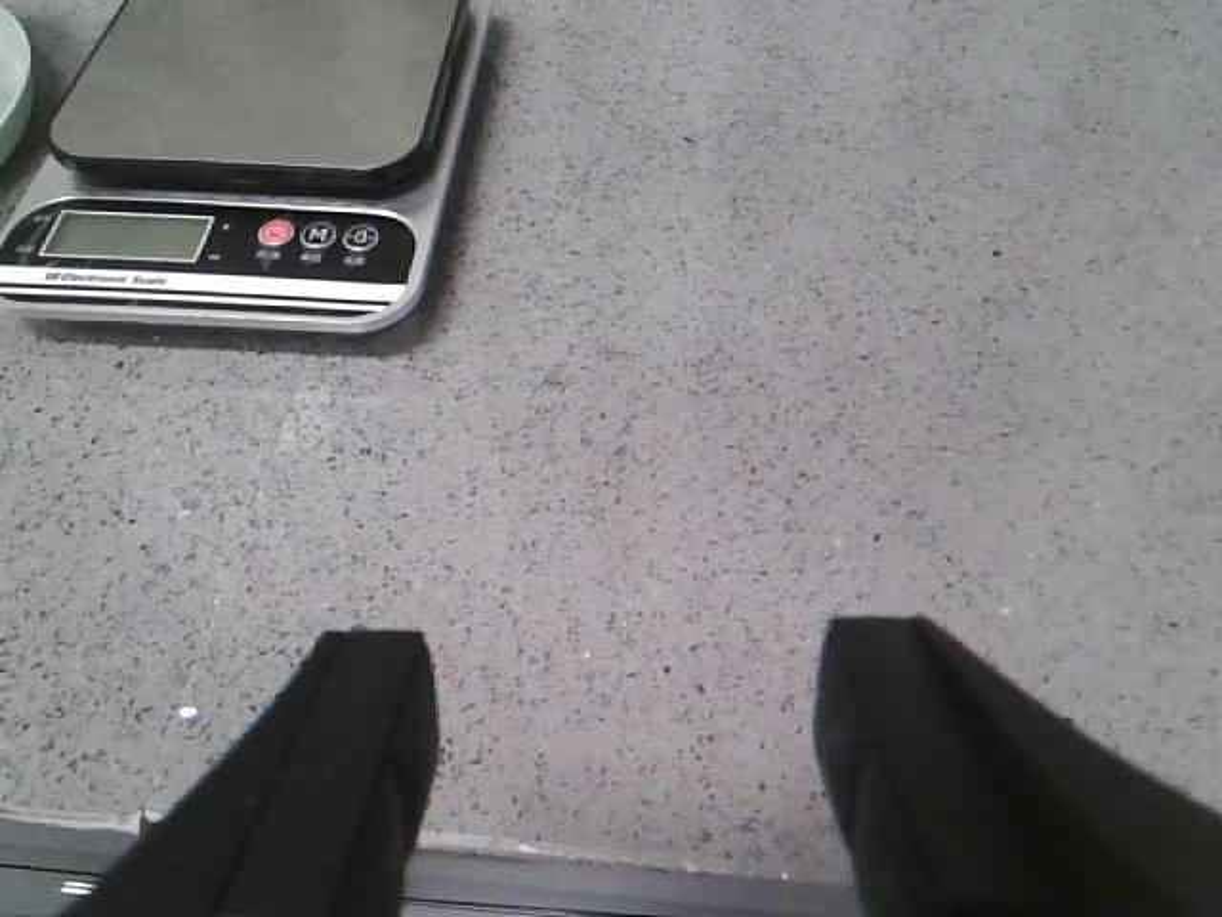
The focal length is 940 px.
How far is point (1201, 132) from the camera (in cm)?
38.3
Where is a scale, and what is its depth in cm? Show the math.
Location: (249, 170)
Edge pixels: (42, 166), (453, 166)
Span in the image = 453 - 42 = 411 px
Real span ~ 14.8 cm
Depth = focal length * real span / span in the image = 940 * 14.8 / 411 = 33.8 cm
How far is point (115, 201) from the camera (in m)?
0.331
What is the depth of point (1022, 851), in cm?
7.5
